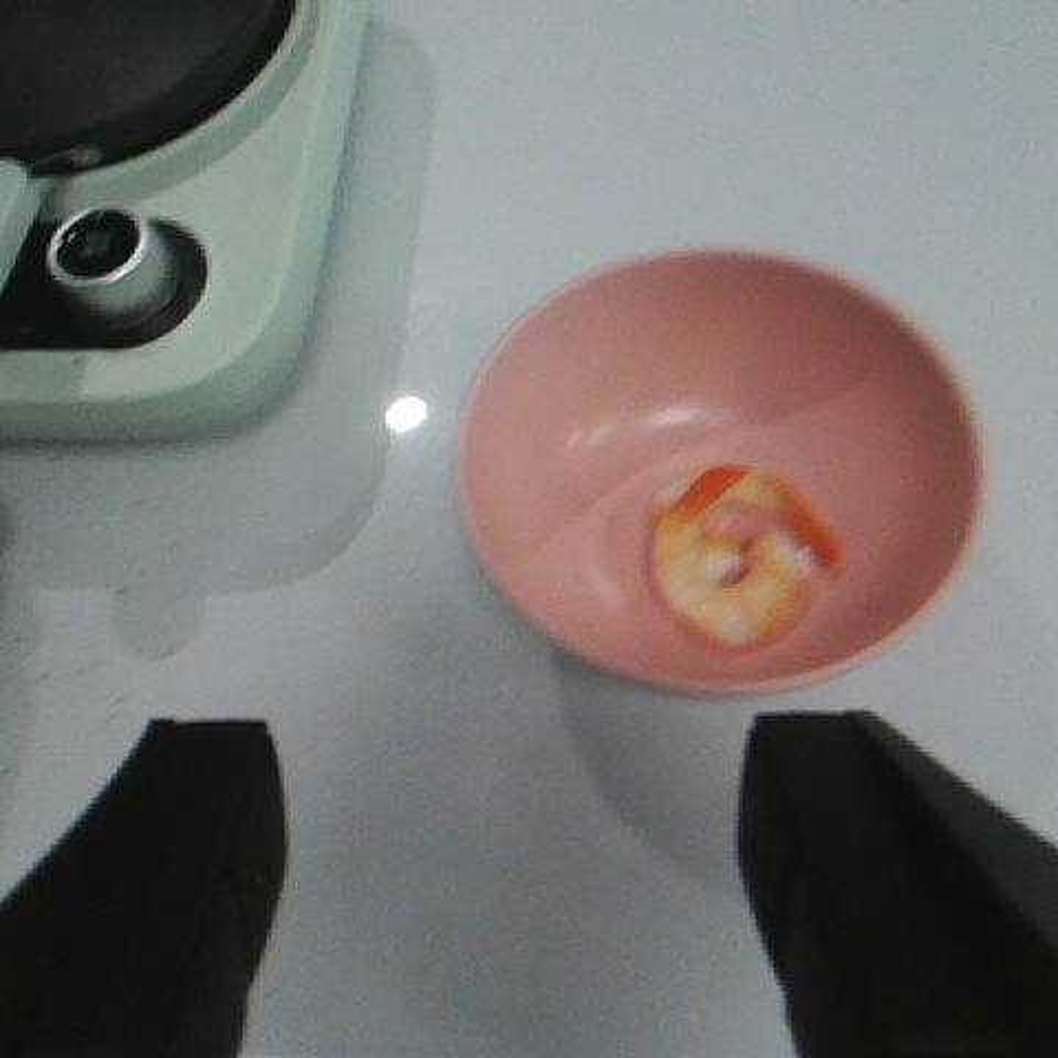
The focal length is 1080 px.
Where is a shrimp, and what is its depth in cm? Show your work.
Location: (741, 549)
Endpoints: (670, 487), (799, 616)
Size in the image = √((799 − 670)² + (616 − 487)²) = 182 px
True size ≈ 5.3 cm
Depth = focal length × true size ÷ size in the image = 1080 × 5.3 ÷ 182 = 31.5 cm
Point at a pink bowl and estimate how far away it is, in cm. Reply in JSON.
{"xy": [666, 364], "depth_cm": 32.9}
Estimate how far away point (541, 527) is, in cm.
31.8
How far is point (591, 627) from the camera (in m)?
0.302
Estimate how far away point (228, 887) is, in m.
0.090
